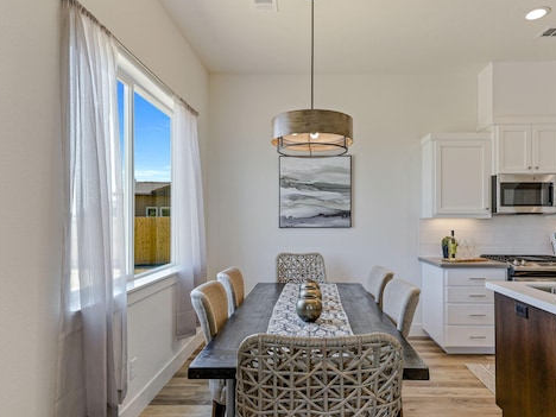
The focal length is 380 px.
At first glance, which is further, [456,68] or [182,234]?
[456,68]

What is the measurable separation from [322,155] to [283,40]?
54.4 inches

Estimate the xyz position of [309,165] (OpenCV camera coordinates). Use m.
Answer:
(0.36, -0.47, 4.19)

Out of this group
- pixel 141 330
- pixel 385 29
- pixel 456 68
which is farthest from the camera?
pixel 456 68

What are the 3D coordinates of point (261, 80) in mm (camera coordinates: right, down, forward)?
(-165, -1432, 4302)

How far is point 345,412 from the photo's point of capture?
113cm

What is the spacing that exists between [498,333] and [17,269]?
260 cm

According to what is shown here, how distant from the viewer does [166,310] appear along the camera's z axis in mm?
3104

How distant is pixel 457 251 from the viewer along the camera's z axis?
3.94 meters

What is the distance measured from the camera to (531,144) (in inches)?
142

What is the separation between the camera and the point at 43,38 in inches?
66.8

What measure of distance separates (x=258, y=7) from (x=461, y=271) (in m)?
2.91

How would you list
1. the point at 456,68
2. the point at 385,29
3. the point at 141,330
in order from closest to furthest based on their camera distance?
1. the point at 141,330
2. the point at 385,29
3. the point at 456,68

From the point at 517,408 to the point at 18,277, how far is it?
2.63 metres

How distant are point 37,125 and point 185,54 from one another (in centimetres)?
221

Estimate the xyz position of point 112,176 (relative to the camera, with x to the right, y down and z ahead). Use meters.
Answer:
(-0.88, -0.17, 2.10)

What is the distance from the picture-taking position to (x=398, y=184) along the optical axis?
13.6 feet

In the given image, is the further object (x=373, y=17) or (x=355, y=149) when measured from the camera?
(x=355, y=149)

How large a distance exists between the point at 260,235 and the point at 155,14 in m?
2.31

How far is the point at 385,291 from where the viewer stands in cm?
235

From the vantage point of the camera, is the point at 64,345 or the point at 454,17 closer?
the point at 64,345

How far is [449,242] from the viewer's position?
3828 mm

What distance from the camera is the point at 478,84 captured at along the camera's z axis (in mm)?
4076
